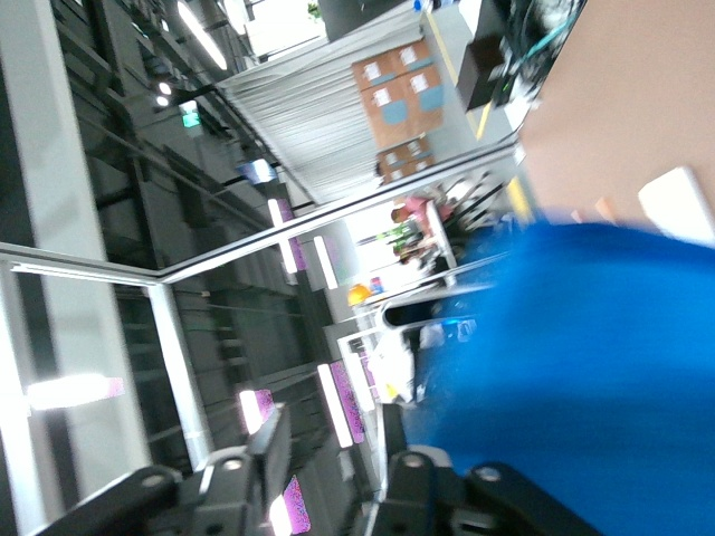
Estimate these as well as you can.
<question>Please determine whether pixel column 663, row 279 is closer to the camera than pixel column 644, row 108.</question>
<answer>Yes</answer>
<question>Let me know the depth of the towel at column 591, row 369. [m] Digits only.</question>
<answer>0.152</answer>
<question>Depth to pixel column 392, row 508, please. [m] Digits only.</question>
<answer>0.090</answer>
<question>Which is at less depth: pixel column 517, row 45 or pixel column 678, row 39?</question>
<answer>pixel column 678, row 39</answer>
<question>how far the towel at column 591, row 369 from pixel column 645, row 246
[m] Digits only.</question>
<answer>0.055</answer>
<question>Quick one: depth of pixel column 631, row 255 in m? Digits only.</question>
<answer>0.161</answer>
